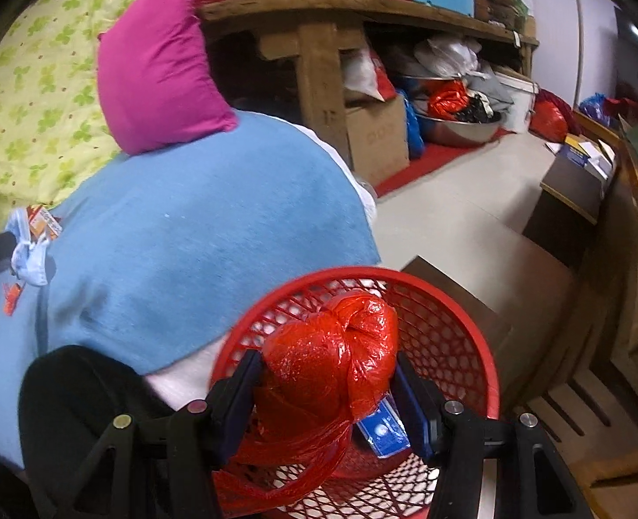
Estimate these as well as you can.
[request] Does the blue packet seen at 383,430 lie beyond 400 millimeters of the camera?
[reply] No.
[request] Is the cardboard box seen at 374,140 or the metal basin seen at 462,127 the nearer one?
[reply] cardboard box
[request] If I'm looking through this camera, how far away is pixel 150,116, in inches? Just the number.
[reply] 13.6
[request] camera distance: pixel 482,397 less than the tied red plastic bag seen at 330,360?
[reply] No.
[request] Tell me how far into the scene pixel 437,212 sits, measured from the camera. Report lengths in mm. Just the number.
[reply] 810
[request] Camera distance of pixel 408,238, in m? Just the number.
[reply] 0.760
